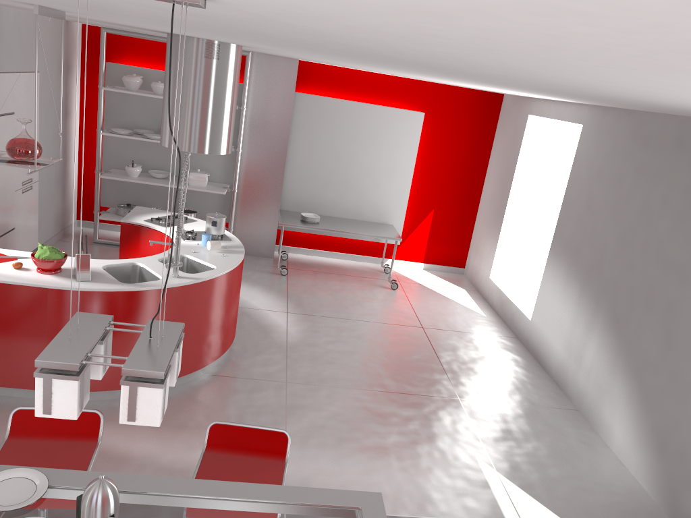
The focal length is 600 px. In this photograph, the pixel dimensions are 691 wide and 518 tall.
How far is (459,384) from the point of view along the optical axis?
5.45 metres

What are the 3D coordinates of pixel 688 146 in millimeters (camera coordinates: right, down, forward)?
(2474, -815, 4314)

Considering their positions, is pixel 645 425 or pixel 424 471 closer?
pixel 424 471

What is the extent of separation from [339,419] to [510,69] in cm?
314

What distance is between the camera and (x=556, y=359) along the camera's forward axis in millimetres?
5822

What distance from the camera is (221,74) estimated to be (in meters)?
5.10

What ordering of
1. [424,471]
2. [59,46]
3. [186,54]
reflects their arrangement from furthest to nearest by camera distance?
[59,46], [186,54], [424,471]

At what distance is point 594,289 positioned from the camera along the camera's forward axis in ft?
17.4

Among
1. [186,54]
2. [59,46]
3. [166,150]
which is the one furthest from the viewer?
[166,150]

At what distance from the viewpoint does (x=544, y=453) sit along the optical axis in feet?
15.0

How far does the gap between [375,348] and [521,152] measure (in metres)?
3.22

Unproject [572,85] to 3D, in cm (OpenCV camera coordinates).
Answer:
(101, -77, 265)

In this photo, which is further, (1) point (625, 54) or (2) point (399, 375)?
(2) point (399, 375)

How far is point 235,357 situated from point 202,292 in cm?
95

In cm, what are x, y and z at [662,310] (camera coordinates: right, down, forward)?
(232, 38, 438)

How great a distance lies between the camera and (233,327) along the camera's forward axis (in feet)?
17.2

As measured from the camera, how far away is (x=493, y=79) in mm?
3499

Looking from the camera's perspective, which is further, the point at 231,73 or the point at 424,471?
the point at 231,73

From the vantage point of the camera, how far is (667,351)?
4.27m

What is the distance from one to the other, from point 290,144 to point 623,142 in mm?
4085

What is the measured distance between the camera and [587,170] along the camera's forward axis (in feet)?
18.6

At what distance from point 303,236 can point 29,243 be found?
3444mm

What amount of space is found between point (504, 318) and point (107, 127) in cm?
543
